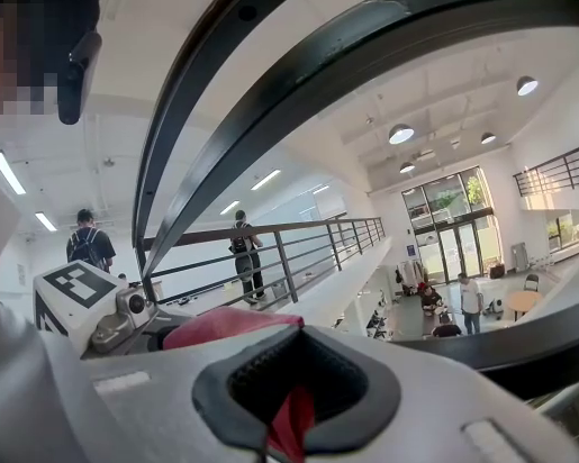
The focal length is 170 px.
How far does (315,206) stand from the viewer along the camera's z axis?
16.393ft

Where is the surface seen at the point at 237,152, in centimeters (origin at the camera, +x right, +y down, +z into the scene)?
(-4.0, -6.2, 12.5)

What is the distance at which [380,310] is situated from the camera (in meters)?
3.59

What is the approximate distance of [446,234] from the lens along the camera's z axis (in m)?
4.98

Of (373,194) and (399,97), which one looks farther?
(373,194)

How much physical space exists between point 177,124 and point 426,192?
7569mm

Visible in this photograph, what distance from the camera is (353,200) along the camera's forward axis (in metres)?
4.80

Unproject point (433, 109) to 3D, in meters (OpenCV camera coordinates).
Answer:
(3.725, -3.351, 3.102)

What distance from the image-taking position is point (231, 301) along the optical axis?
1.21m

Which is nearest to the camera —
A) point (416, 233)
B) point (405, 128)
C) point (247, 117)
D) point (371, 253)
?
point (247, 117)

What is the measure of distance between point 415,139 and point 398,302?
5.95m

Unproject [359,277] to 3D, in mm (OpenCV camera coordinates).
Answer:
(1182, 768, 2671)

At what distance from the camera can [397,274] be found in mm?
6037

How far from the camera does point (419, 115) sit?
3.36 m

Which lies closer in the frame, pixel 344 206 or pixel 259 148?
pixel 259 148

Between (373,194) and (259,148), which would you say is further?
(373,194)

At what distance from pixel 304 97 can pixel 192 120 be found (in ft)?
6.22

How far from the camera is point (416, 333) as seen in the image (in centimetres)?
342.2

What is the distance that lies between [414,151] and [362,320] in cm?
589.8

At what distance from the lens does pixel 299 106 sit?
0.09 meters

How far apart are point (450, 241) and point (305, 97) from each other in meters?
7.79

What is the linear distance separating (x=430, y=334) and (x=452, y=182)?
5542 millimetres

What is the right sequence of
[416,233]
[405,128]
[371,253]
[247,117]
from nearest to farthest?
[247,117] → [405,128] → [371,253] → [416,233]
